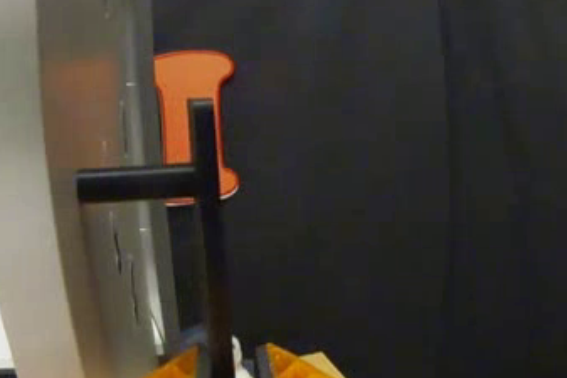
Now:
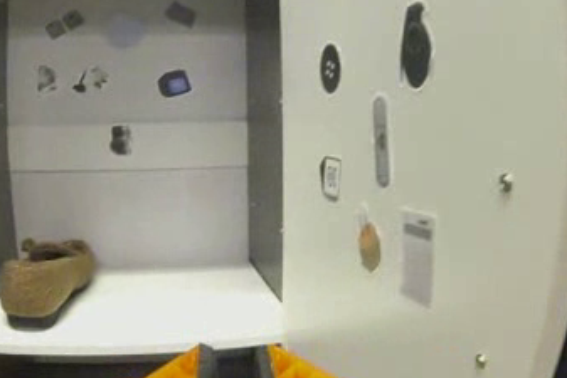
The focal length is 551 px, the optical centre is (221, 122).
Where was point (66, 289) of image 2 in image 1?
out of view
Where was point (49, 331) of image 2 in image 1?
out of view
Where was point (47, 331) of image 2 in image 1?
out of view
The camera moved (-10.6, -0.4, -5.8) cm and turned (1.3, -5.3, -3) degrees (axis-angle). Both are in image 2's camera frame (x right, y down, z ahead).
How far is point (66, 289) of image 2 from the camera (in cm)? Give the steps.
Same point in image 1: out of view, so can't triangulate
Depth ~ 55.6 cm
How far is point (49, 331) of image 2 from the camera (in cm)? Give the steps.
Same point in image 1: out of view, so can't triangulate
Depth ~ 50.6 cm
